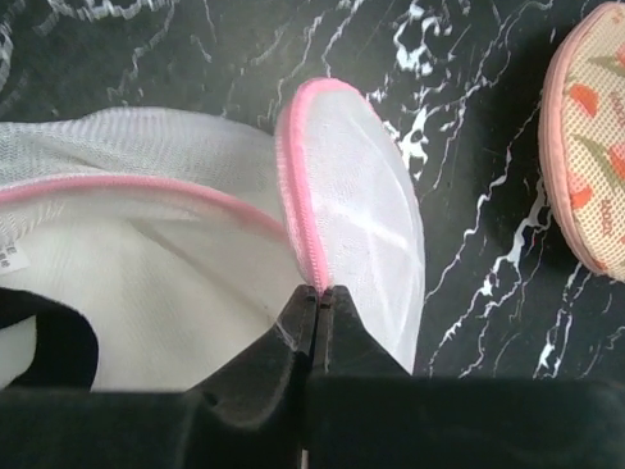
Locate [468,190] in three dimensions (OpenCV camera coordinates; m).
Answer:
(0.095, -0.027, 0.332)

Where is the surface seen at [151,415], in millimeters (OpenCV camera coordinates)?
(-10, 11, 34)

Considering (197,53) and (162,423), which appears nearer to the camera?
(162,423)

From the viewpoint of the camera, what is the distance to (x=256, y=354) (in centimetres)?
9.6

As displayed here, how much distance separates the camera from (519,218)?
34.6cm

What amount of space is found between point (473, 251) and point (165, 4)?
21.6 cm

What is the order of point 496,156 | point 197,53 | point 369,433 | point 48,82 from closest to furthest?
point 369,433
point 48,82
point 197,53
point 496,156

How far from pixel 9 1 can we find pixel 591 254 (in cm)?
32.2

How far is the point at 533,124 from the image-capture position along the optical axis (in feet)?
1.158

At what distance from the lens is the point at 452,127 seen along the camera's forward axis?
329 millimetres

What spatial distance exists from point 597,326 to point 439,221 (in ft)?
0.486

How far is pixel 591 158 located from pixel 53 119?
0.276 m

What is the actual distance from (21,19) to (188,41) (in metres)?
0.071

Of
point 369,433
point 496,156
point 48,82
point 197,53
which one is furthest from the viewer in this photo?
point 496,156

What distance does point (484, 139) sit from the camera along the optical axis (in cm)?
33.8

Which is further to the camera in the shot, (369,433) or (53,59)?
(53,59)

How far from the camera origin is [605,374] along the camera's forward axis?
0.372 metres

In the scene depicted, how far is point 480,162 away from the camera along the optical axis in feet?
1.104

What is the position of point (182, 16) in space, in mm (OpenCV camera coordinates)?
(-63, -106, 272)

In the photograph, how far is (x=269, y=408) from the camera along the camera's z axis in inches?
2.64

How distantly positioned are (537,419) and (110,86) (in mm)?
263

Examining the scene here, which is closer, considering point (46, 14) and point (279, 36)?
point (46, 14)

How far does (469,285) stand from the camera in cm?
33.1
